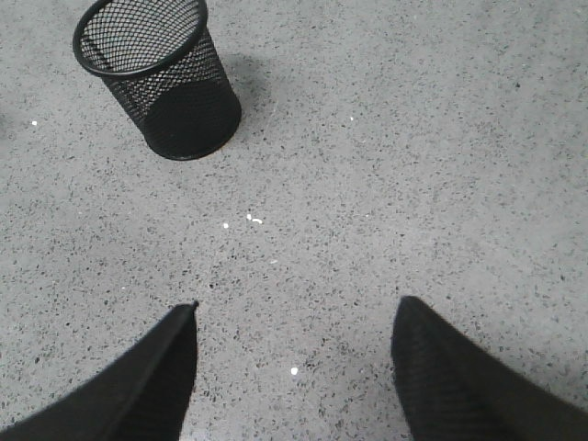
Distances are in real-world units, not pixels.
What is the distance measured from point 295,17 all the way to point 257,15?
3.7cm

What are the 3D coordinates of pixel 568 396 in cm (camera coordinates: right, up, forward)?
(14.3, -9.8, 24.0)

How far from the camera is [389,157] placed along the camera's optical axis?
1.072 feet

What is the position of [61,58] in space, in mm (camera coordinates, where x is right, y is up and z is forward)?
(-225, 145, 433)

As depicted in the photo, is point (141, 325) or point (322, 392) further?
point (141, 325)

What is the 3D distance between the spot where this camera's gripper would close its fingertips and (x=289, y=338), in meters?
0.165

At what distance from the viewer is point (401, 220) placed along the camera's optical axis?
11.89 inches

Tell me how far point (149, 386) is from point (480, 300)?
0.235 m

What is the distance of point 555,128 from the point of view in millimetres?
317

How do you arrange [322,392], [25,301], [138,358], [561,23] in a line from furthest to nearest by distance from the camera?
[561,23], [25,301], [322,392], [138,358]

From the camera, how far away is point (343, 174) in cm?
32.6

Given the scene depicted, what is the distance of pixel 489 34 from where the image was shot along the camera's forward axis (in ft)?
1.207

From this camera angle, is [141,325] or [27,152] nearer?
[141,325]

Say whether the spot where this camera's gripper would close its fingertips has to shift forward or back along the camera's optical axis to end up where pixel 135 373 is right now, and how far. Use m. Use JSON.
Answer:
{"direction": "back", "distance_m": 0.037}

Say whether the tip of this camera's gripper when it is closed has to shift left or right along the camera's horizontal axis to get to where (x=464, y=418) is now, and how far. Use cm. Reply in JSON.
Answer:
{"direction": "right", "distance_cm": 2.6}

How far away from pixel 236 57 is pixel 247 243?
0.183 meters

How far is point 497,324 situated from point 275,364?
132 millimetres

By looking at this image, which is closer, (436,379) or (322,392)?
(436,379)

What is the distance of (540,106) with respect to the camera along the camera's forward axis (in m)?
0.328

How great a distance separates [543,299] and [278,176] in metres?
0.188

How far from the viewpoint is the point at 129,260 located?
0.318 m

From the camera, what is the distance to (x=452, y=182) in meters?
0.310

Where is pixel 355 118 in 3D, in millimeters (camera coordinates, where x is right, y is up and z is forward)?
(44, 71, 348)

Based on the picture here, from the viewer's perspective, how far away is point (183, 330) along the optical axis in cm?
9.8

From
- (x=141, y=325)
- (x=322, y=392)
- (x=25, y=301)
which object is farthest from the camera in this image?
(x=25, y=301)

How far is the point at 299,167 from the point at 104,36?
0.162 meters

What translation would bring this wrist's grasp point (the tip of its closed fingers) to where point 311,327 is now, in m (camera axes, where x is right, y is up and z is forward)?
(0.008, -0.040, 0.160)
